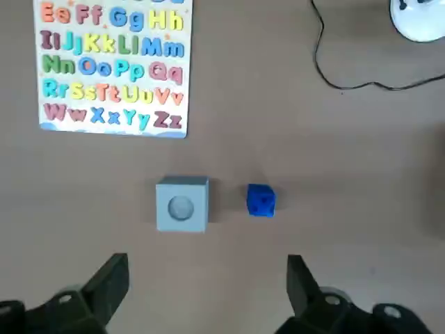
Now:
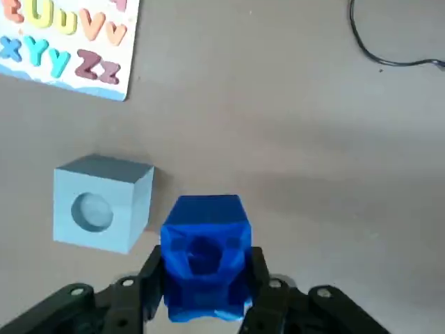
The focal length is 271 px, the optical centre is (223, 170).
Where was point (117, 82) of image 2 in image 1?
[180, 127]
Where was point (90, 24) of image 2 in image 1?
[161, 95]
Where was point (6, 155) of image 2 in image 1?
[111, 185]
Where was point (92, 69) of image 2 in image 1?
[164, 122]
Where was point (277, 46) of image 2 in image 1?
[275, 90]
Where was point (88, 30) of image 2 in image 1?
[161, 99]
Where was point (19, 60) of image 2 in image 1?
[119, 123]
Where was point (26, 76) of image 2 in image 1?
[123, 132]
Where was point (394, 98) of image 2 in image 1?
[353, 109]
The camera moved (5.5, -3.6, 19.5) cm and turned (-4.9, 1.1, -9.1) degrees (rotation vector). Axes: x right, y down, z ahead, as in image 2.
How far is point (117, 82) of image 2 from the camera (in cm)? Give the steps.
In image 1: (180, 127)
Lens distortion: small
Corrected for the turn = (180, 127) rotated by (4.9, -1.1, 9.1) degrees = (183, 96)
Disparity in x = 183 - 117 = 66 px
Pixels from centre = 183 - 223 = -40 px
Depth = (focal length · move right - pixels from centre · move ahead) / disparity = (271 · 5.5 - (-40) · 19.5) / 66 = (1490.5 - (-780)) / 66 = 2270.5 / 66 = 34.4 cm
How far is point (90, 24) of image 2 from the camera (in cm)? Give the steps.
In image 1: (161, 95)
Lens distortion: small
Corrected for the turn = (161, 95) rotated by (4.9, -1.1, 9.1) degrees = (169, 59)
Disparity in x = 169 - 90 = 79 px
Pixels from centre = 169 - 223 = -54 px
Depth = (focal length · move right - pixels from centre · move ahead) / disparity = (271 · 5.5 - (-54) · 19.5) / 79 = (1490.5 - (-1053)) / 79 = 2543.5 / 79 = 32.2 cm
